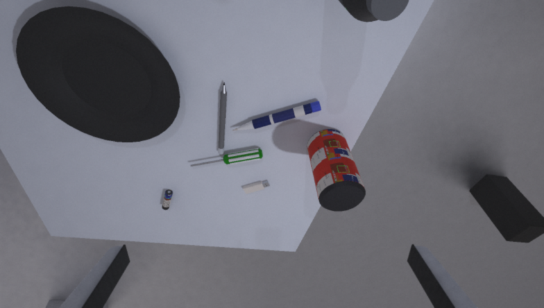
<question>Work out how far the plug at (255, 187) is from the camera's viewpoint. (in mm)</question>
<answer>531 mm</answer>
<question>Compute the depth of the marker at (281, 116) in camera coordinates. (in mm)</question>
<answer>415 mm</answer>
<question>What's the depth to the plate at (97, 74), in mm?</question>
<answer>367 mm</answer>
